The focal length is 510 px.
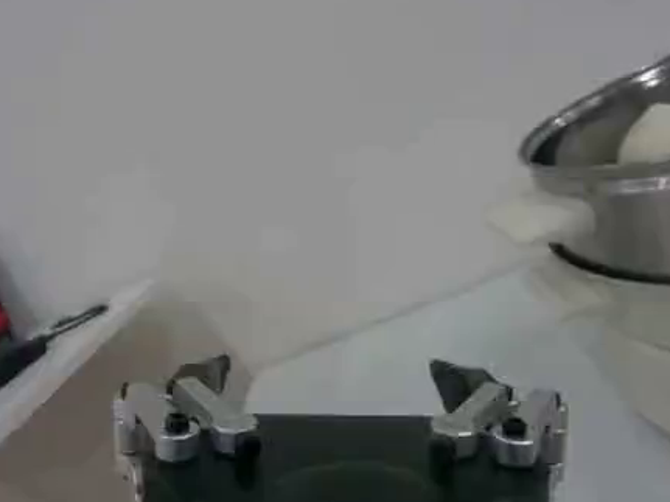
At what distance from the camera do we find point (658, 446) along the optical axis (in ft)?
1.271

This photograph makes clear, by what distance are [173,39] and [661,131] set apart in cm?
58.3

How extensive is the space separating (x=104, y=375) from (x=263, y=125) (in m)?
0.510

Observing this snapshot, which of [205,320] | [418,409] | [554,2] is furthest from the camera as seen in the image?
[205,320]

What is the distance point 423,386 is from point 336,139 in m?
0.341

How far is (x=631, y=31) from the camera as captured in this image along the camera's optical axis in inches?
24.67

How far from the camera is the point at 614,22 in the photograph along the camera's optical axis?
2.051 feet

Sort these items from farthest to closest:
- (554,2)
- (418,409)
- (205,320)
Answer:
(205,320), (554,2), (418,409)

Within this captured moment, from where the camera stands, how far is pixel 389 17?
650 mm

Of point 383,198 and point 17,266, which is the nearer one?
point 383,198

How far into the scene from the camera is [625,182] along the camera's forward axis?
28.7cm

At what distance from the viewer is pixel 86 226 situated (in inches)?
30.63

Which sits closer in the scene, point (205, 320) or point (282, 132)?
point (282, 132)

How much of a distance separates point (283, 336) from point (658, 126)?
0.563 metres

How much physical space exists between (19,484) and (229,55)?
89.7 cm

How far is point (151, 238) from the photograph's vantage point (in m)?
0.774

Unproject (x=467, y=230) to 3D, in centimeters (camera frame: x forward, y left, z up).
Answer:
(72.3, -18.2, 2.8)

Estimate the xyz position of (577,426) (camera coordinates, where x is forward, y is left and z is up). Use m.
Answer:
(0.438, -0.200, -0.145)

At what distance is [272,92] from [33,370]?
0.454m

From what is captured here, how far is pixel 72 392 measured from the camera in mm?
877

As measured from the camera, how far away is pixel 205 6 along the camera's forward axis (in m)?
0.667

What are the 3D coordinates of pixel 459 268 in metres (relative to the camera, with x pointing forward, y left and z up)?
(0.740, -0.175, -0.024)

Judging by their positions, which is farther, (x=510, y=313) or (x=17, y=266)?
(x=17, y=266)
